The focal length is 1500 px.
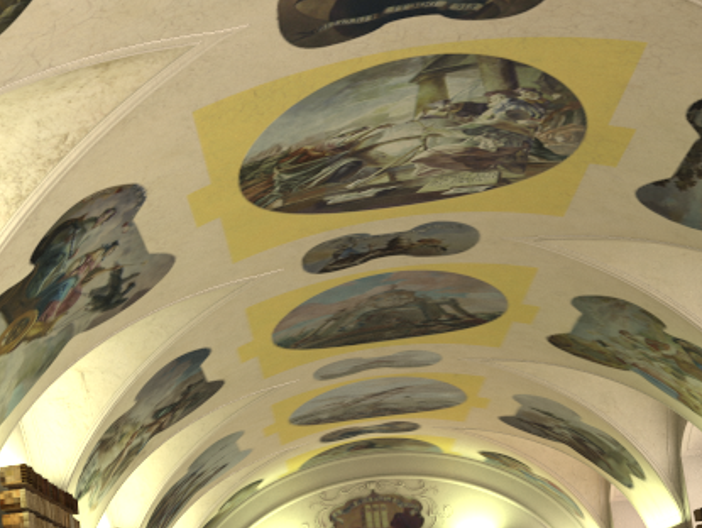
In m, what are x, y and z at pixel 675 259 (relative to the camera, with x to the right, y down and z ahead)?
(4.36, -0.02, 21.24)

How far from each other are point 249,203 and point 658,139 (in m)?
4.53

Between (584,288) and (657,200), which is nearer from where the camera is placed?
(657,200)

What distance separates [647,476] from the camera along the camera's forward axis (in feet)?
101

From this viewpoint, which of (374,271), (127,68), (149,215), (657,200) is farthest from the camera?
(374,271)

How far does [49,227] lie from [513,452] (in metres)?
23.8

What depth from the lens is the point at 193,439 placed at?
29.0 meters

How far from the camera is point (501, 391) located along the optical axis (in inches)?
1215

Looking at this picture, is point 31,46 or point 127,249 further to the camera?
point 127,249

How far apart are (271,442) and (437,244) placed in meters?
13.6

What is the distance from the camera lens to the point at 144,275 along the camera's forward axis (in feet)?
59.1

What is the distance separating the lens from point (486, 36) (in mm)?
14512

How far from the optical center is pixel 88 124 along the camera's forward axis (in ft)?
44.5

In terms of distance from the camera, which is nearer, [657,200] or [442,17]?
[442,17]

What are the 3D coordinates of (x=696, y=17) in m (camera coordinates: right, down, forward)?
(2.97, -2.11, 13.95)

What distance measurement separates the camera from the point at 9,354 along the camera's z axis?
646 inches

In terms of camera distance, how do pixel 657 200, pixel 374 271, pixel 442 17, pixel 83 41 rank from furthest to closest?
pixel 374 271 > pixel 657 200 > pixel 442 17 > pixel 83 41

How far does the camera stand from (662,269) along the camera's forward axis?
845 inches

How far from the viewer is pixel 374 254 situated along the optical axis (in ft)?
69.7

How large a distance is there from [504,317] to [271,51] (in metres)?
12.0

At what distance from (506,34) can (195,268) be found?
5.95m

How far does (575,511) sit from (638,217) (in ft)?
69.1

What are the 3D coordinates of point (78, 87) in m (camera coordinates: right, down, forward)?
(-2.36, -1.53, 13.05)
